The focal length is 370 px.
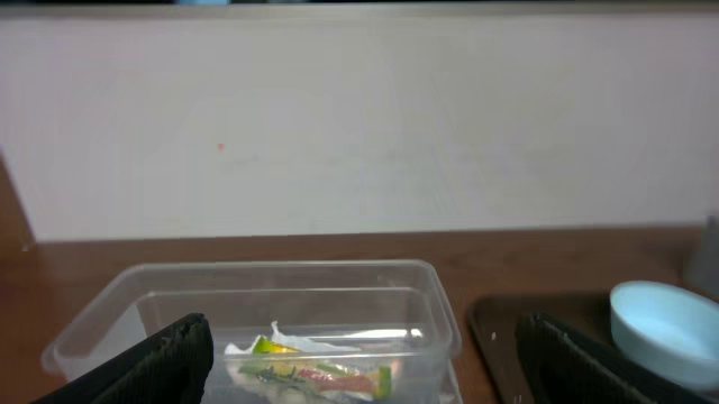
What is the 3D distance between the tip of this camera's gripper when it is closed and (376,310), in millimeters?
337

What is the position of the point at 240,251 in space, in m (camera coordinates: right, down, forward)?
(-0.206, 0.083, 0.618)

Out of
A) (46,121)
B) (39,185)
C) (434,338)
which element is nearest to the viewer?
(434,338)

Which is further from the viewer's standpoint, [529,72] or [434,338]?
[529,72]

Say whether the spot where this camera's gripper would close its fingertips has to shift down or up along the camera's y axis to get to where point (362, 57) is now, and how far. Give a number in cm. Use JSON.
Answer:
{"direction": "up", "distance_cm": 25.7}

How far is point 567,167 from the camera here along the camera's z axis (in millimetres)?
643

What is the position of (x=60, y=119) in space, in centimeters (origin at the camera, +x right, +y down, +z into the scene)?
(-48.0, -13.2, 57.2)

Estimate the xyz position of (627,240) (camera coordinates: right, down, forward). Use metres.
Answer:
(0.470, 0.067, 0.640)

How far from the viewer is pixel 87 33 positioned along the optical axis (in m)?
0.528

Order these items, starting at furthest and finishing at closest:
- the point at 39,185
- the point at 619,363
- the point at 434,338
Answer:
the point at 39,185
the point at 434,338
the point at 619,363

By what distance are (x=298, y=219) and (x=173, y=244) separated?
22.5cm

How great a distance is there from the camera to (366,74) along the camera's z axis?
570 millimetres

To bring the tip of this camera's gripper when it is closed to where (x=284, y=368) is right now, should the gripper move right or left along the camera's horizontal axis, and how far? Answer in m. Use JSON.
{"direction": "left", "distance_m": 0.061}

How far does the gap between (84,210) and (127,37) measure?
30.9 centimetres

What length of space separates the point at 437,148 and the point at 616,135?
31.3cm

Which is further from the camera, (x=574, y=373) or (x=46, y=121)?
(x=46, y=121)

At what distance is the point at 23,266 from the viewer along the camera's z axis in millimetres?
580

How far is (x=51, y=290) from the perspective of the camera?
0.524m

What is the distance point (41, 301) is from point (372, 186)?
51.1cm

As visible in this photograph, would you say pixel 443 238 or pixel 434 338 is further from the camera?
pixel 443 238

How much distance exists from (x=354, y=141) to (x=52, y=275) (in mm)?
515

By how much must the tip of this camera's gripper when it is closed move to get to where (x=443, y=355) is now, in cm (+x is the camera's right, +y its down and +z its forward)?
(6.4, 8.5, 18.8)

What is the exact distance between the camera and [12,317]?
1.547ft

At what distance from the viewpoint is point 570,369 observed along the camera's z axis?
0.074 meters

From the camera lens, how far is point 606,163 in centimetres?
64.4

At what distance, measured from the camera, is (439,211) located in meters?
0.664

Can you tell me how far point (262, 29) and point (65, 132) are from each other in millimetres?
362
